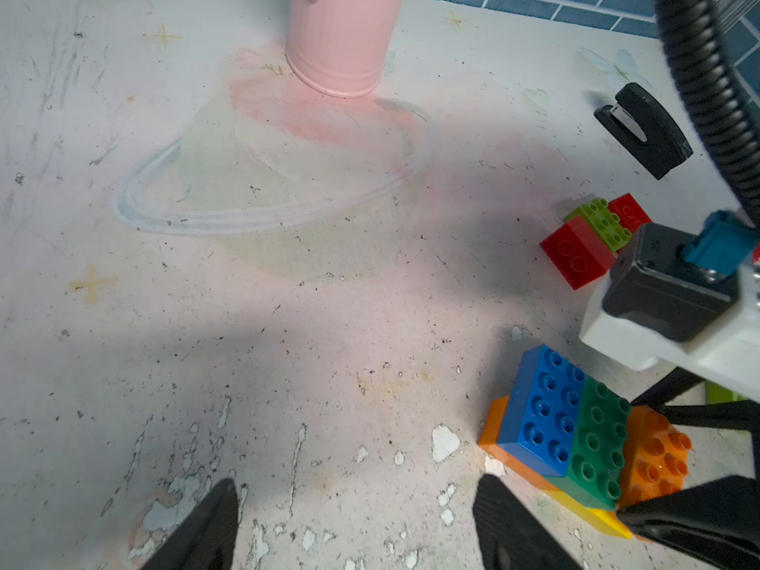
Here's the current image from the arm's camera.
Prompt: Measure the blue brick at (535, 438) for me, longest side. I need it in millimeters.
Response: 64mm

Prompt: Length of the straight line joining the green brick at (589, 482) and the blue brick at (535, 438) in millimeters?
Response: 34mm

